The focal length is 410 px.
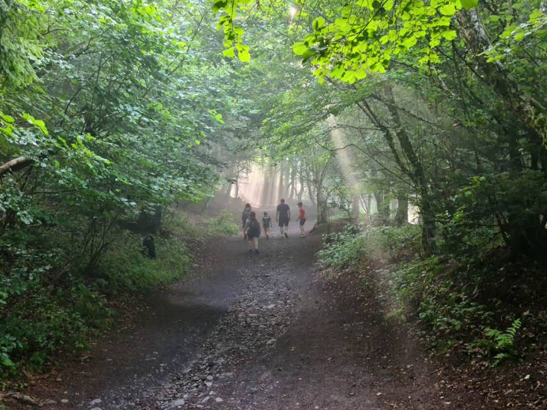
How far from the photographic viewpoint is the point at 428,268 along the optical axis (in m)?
9.34

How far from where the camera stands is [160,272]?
13347 mm

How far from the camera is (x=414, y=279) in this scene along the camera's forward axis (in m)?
9.31

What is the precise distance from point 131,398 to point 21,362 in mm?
1869

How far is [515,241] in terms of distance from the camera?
711cm

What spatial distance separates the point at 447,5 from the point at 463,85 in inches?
134

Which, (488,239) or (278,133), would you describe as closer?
(488,239)

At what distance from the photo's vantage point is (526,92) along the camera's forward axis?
239 inches

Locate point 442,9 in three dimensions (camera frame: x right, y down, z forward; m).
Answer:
(1.72, -2.01, 4.47)

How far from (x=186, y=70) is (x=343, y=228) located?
10.1 m

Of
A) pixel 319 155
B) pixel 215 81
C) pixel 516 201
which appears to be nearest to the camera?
pixel 516 201

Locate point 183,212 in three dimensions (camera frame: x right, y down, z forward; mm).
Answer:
(-5474, 467, 24571)

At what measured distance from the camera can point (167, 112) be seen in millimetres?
9511

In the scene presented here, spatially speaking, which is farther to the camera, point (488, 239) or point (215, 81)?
point (215, 81)

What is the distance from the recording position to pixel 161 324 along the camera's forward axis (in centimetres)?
983

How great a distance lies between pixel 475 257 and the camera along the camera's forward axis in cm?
784

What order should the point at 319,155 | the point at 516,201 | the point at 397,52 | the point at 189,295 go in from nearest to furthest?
the point at 397,52
the point at 516,201
the point at 189,295
the point at 319,155

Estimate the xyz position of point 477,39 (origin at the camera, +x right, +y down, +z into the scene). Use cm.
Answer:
(281, -229, 606)

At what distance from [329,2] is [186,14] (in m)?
6.55

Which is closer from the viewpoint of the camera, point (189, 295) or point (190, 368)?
point (190, 368)

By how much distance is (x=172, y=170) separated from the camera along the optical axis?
10705 millimetres

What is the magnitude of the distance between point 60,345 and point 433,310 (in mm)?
6816

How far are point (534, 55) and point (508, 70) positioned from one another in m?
1.37
